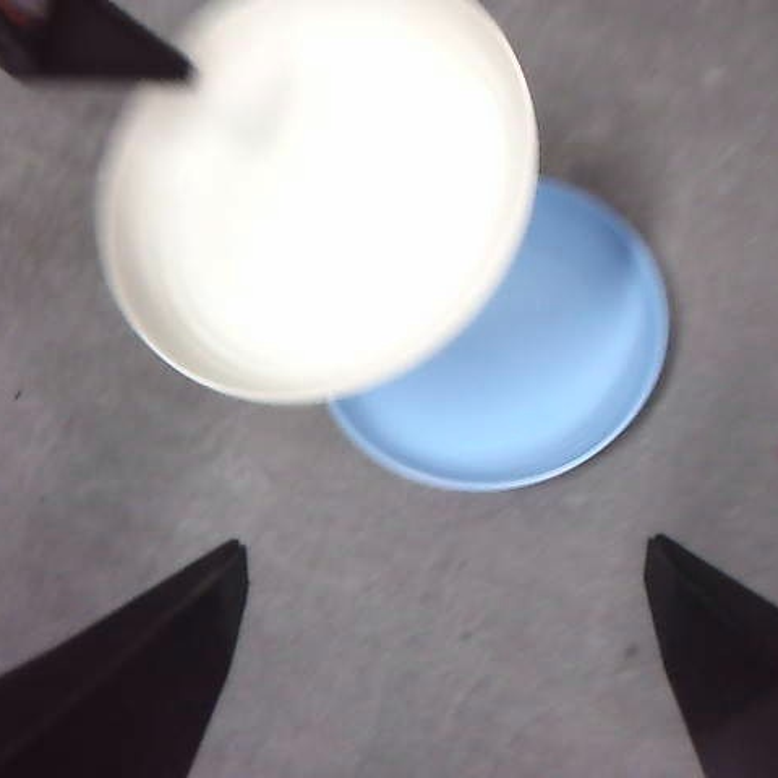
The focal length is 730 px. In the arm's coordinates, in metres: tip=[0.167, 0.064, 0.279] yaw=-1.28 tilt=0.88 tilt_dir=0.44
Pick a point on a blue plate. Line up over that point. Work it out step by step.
Blue plate: pixel (556, 365)
Where the gripper would land: (534, 706)
Error right in the picture ≈ 0.022 m
Error up in the picture ≈ 0.181 m
Picture right, in the arm's axes = (cos(yaw), sin(yaw)) = (cos(-1.28), sin(-1.28)) = (0.287, -0.958)
Picture up, in the arm's axes = (-sin(yaw), cos(yaw)) = (0.958, 0.287)
Move = error right × picture right + error up × picture up = 0.022 × (0.287, -0.958) + 0.181 × (0.958, 0.287) = (0.180, 0.031) m
Target = tip + move = (0.167, 0.064) + (0.180, 0.031) = (0.347, 0.095) m
Length of the move = √(0.180² + 0.031²) = 0.183 m
Lined up already (within 0.02 m)? 0.183 ≥ 0.02, so no
